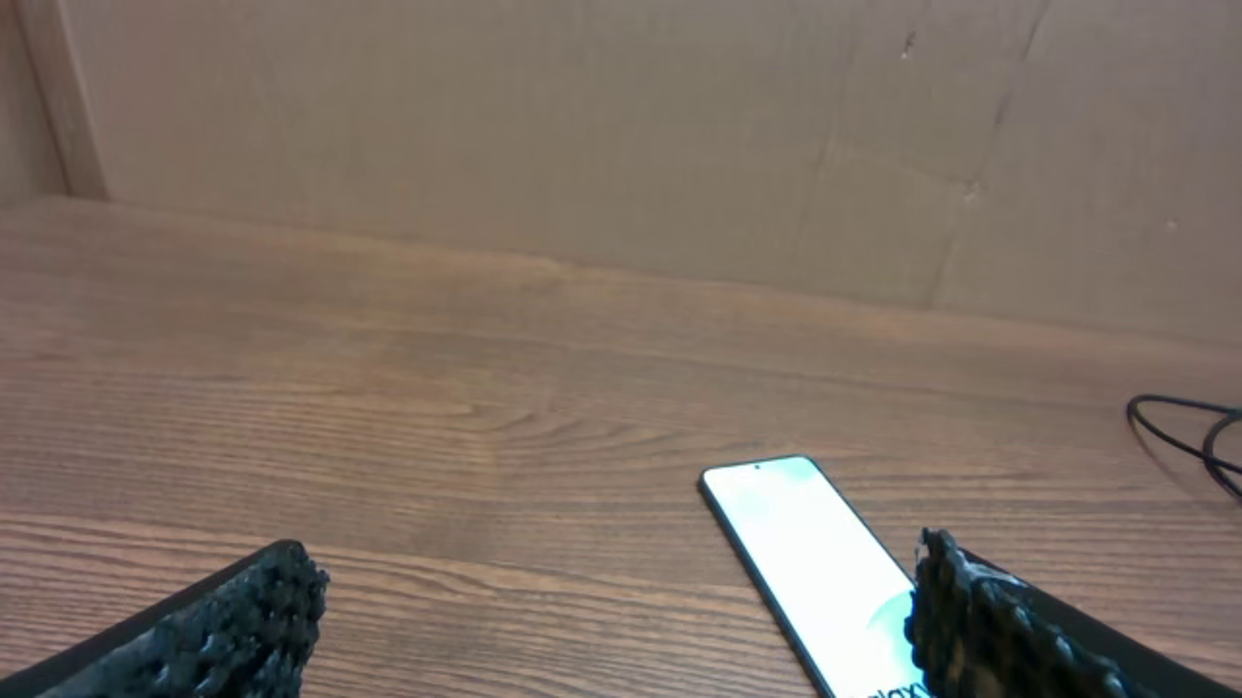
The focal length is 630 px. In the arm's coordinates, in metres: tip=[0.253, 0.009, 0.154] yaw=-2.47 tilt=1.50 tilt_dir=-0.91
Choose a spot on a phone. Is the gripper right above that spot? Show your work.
Phone: pixel (835, 584)
Spot straight below the gripper: below the picture
Offset right in the picture ≈ 0.125 m
Offset up in the picture ≈ 0.138 m
Picture right, in the arm's axes = (cos(yaw), sin(yaw)) = (cos(-2.47), sin(-2.47)) = (-0.783, -0.622)
Picture up, in the arm's axes = (-sin(yaw), cos(yaw)) = (0.622, -0.783)
Move = offset right × picture right + offset up × picture up = 0.125 × (-0.783, -0.622) + 0.138 × (0.622, -0.783) = (-0.012, -0.186) m
New position = tip + move = (0.253, 0.009) + (-0.012, -0.186) = (0.241, -0.177) m
Distance to move = √((-0.012)² + (-0.186)²) = 0.186 m
Lined up (within 0.02 m)? 0.186 ≥ 0.02, so no
